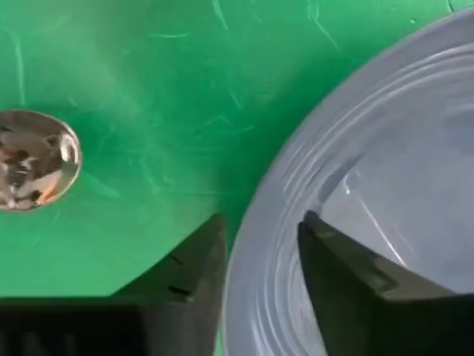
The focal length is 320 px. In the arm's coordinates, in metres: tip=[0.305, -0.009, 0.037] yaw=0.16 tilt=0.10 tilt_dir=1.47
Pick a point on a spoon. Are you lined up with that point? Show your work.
Spoon: pixel (16, 166)
Where the gripper would land: (261, 199)
Error right in the picture ≈ -0.098 m
Error up in the picture ≈ 0.016 m
Picture right, in the arm's axes = (cos(yaw), sin(yaw)) = (cos(0.16), sin(0.16)) = (0.987, 0.159)
Picture up, in the arm's axes = (-sin(yaw), cos(yaw)) = (-0.159, 0.987)
Move = error right × picture right + error up × picture up = -0.098 × (0.987, 0.159) + 0.016 × (-0.159, 0.987) = (-0.099, 0.000) m
Target = tip + move = (0.305, -0.009) + (-0.099, 0.000) = (0.206, -0.009) m
Distance to move = √((-0.099)² + 0.000²) = 0.099 m
Lined up (within 0.02 m)? 0.099 ≥ 0.02, so no
